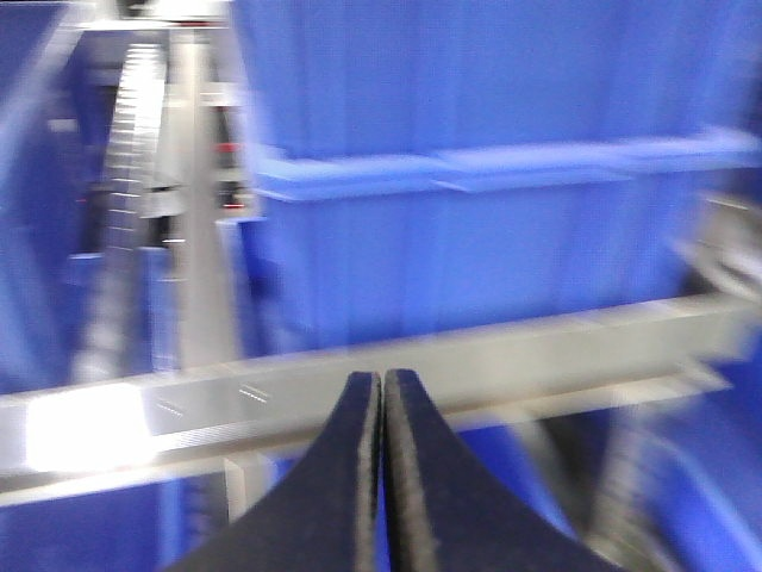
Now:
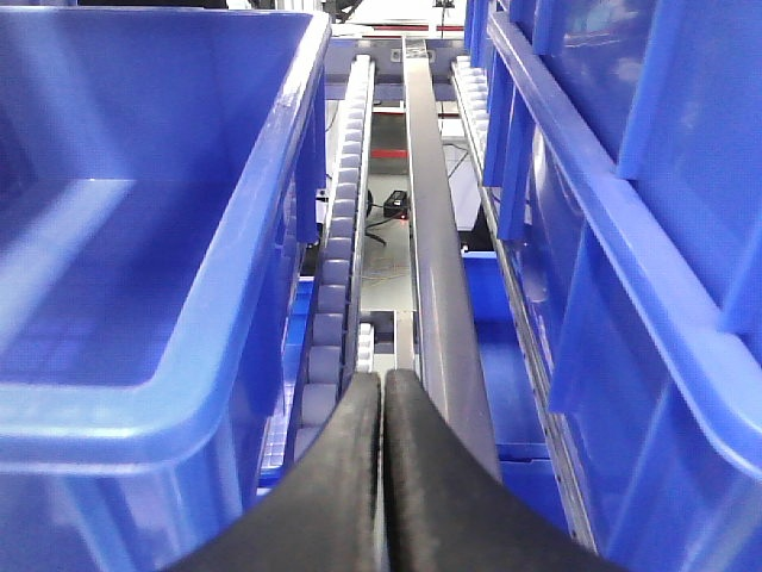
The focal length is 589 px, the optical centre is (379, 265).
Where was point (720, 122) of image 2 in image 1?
[304, 60]
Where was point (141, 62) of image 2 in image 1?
out of view
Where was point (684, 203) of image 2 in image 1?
[306, 109]
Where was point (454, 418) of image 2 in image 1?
[226, 282]
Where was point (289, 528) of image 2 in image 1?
on the gripper
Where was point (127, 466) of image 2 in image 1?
out of view
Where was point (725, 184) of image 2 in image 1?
[308, 92]
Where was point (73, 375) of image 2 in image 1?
out of view
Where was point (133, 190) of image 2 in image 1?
out of view
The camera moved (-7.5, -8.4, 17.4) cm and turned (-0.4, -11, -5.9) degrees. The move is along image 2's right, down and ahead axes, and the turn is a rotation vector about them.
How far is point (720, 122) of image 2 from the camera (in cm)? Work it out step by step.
In image 1: (304, 60)
Lens distortion: small
Corrected for the turn = (304, 60) rotated by (0.4, 11, 5.9) degrees = (439, 55)
Shift in x = 439 - 720 = -281 px
Pixels from centre = 439 - 379 = 60 px
Depth = (focal length * move right - pixels from centre * move ahead) / shift = (589 * (-7.5) - 60 * 17.4) / (-281) = (-4417.5 - 1044) / (-281) = -5461.5 / (-281) = 19.4 cm
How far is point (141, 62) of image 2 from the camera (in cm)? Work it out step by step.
In image 1: out of view, so can't triangulate
Depth by eye ≈ 54.3 cm
